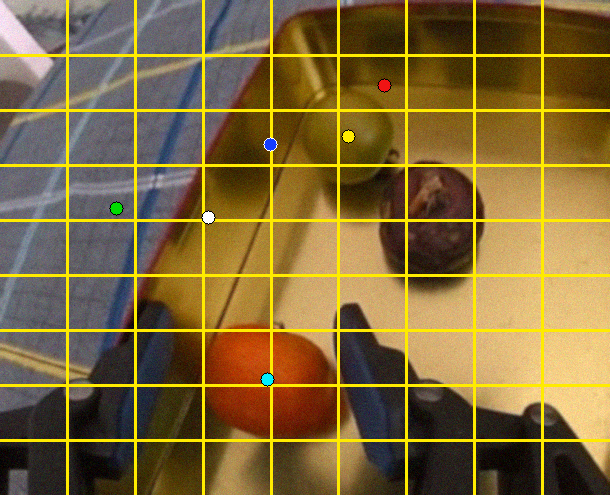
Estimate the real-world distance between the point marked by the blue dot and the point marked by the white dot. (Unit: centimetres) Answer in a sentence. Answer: The straight-line distance between the point marked by the blue dot and the point marked by the white dot is 4.8 cm.
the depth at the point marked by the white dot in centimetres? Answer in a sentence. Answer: Looking through the camera, the point marked by the white dot is about 13.7 cm away.
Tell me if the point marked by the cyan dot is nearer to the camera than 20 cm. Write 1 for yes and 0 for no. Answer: 1
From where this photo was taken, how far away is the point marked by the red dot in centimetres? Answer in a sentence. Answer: The distance between the lens and the point marked by the red dot is 18.8 cm.
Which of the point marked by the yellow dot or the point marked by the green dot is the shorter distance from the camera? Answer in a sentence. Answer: Comparing how far the point marked by the yellow dot and the point marked by the green dot are from the camera, the nearer is the point marked by the yellow dot.
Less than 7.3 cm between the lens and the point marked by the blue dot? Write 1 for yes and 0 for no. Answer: 0
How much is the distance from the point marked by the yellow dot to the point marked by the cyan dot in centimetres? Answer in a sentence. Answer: As the crow flies, the point marked by the yellow dot to the point marked by the cyan dot is 9.0 cm.
